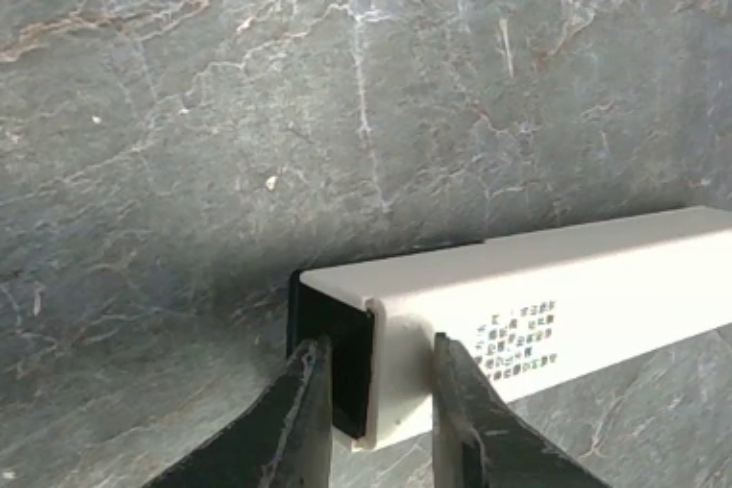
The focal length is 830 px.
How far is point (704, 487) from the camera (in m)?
0.313
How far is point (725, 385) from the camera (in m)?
0.304
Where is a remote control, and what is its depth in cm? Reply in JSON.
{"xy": [602, 296], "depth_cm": 18.2}
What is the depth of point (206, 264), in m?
0.143
